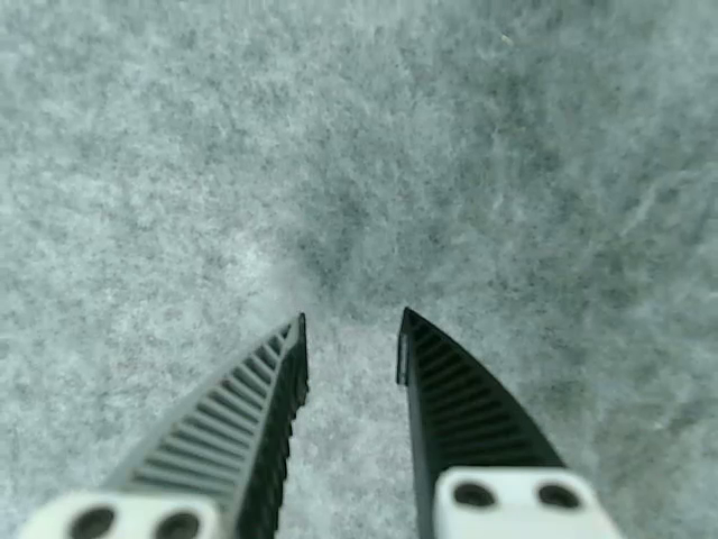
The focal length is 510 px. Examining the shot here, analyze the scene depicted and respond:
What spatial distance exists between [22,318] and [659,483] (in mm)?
171

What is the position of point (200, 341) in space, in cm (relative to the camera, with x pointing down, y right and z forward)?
(1.9, -3.6, 12.7)

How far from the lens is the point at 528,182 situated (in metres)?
0.12

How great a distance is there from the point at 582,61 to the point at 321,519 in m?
0.13

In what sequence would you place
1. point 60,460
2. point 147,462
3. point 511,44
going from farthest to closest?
1. point 60,460
2. point 511,44
3. point 147,462

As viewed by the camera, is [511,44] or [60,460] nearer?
[511,44]

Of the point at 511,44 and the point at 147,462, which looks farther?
the point at 511,44

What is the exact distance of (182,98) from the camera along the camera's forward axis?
0.359 feet

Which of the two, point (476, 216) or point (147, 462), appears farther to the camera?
point (476, 216)

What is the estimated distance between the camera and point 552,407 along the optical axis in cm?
13.6

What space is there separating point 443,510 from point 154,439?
0.05 m

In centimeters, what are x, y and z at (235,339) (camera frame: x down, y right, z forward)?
(1.9, -2.8, 12.7)

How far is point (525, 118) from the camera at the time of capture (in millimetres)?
115

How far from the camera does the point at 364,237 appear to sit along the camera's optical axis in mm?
121

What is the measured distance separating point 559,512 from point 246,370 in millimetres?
60

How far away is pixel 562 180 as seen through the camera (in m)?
0.12

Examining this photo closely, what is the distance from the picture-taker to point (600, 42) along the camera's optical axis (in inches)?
4.38

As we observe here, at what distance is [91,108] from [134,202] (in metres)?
0.02

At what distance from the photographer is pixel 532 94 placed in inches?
4.46

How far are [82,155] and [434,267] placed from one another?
83 mm

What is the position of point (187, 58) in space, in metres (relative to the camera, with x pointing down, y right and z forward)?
(-0.043, -0.033, 0.108)

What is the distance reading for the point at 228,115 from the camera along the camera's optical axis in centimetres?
11.1

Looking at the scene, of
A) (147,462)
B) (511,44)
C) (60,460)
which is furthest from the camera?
(60,460)
